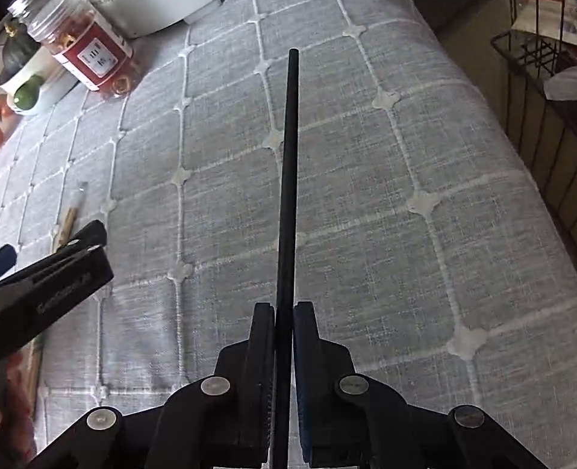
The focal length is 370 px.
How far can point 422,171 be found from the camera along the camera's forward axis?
17.7 cm

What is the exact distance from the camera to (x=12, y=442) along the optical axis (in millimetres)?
128

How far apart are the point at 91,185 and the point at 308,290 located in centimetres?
21.6

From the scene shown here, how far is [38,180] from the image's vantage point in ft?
1.07

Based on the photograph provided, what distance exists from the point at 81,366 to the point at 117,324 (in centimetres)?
4.6

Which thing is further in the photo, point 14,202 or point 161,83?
point 14,202

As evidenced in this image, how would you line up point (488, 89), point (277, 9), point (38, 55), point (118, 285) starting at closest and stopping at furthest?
point (118, 285), point (277, 9), point (38, 55), point (488, 89)

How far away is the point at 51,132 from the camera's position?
0.36 metres

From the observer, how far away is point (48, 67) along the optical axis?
0.32 meters

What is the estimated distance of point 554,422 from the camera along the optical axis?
10.8cm

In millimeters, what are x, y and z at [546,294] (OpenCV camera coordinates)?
(111, 27, 131)

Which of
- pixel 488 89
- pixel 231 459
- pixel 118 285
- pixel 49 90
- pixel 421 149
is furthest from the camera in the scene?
pixel 488 89

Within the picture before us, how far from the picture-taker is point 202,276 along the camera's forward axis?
206 millimetres

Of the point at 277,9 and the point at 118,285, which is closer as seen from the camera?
the point at 118,285

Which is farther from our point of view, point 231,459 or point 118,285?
point 118,285

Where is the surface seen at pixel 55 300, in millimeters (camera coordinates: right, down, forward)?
(-109, 32, 148)

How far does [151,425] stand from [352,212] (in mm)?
141

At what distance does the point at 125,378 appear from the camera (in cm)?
19.9

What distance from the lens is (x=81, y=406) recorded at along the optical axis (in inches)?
8.04

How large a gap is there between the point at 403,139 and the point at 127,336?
0.20 metres

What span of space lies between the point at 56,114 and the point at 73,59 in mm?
144

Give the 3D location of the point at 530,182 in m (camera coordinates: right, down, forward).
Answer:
(0.121, -0.025, 0.157)

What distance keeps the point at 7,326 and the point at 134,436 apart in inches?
4.05
